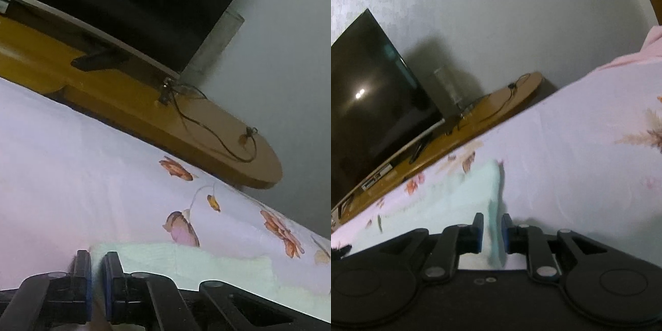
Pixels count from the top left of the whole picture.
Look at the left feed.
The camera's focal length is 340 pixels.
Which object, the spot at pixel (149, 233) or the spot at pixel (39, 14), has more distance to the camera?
The spot at pixel (39, 14)
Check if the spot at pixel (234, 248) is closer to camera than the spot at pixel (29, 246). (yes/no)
No
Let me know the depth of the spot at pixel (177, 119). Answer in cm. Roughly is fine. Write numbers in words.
Seventy centimetres
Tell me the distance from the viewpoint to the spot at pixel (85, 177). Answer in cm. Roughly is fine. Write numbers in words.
Twenty centimetres
